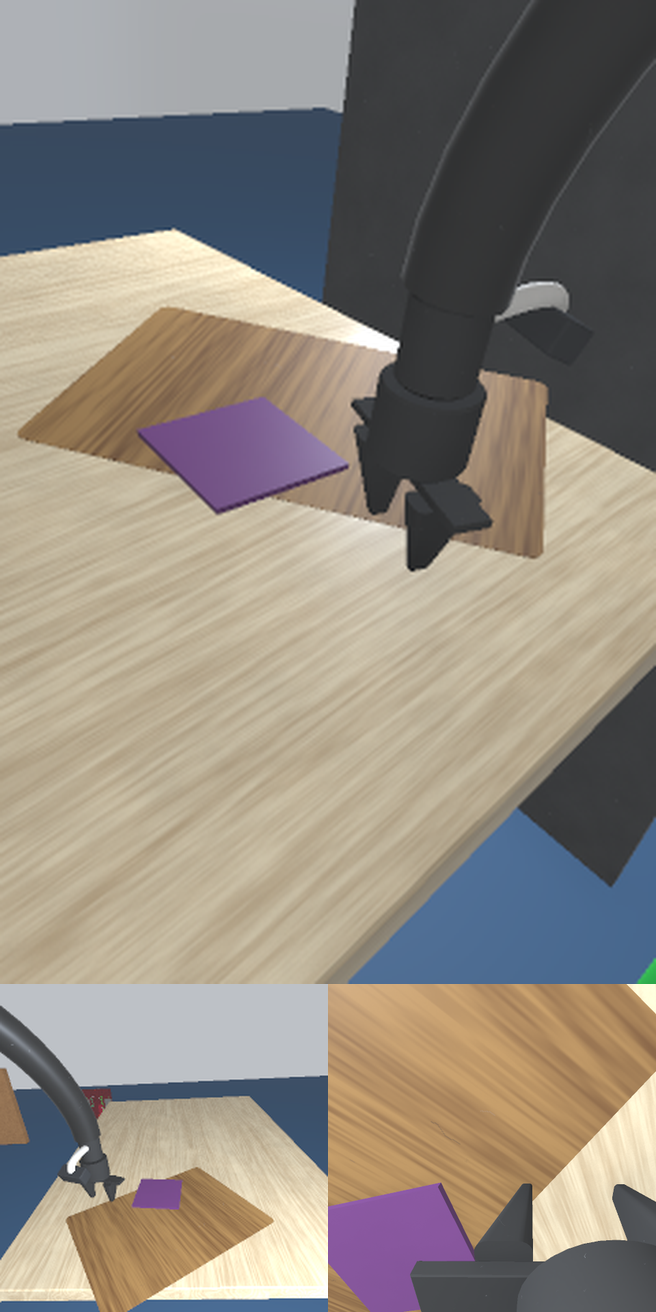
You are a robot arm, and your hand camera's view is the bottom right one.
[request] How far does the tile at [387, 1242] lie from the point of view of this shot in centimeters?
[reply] 16.9
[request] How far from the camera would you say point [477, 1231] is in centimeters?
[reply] 15.7
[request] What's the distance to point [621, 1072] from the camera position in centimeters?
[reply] 9.9
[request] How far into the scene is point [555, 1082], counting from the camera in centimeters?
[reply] 10.8
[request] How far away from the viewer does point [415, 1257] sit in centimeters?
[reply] 17.1
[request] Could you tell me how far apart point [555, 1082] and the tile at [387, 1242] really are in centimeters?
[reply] 15.1
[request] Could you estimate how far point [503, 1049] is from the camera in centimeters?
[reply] 10.7
